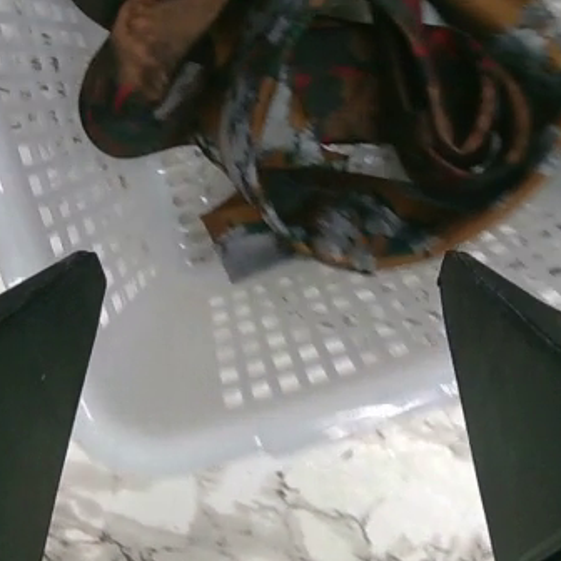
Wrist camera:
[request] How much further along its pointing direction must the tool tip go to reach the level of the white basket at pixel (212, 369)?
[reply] 2 cm
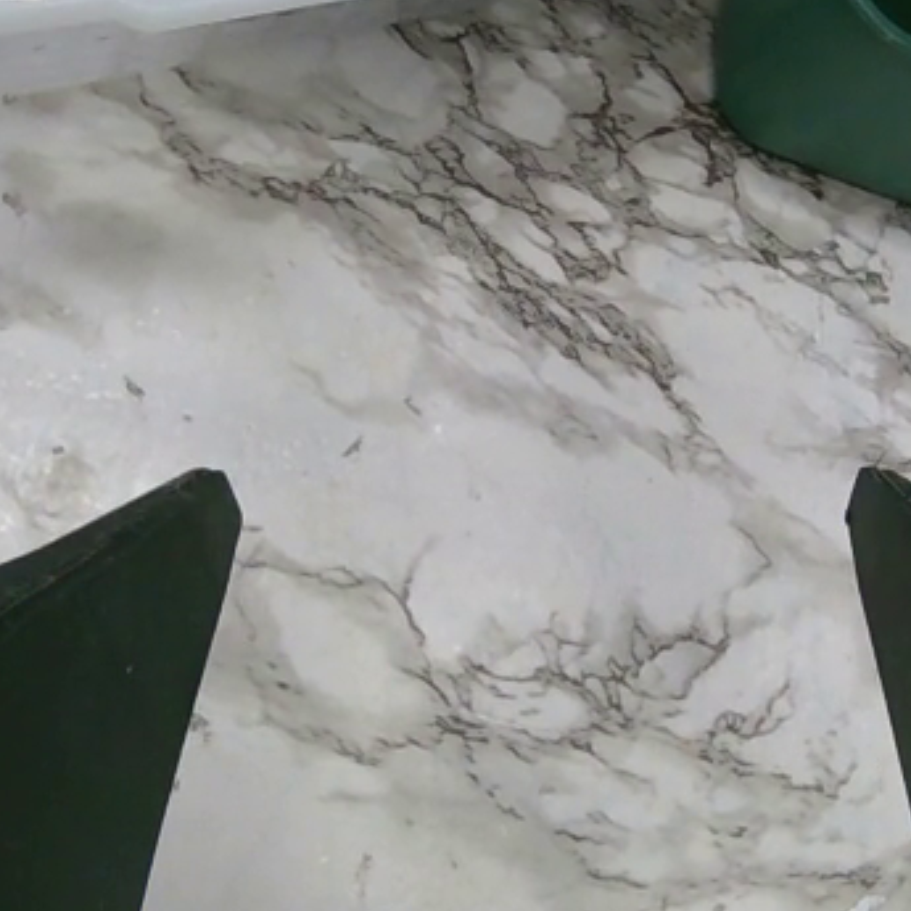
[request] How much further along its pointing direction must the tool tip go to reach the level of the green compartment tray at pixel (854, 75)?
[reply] 16 cm
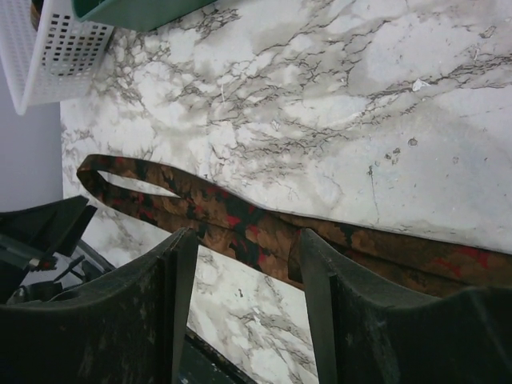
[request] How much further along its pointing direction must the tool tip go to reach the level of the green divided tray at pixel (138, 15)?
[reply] 30 cm
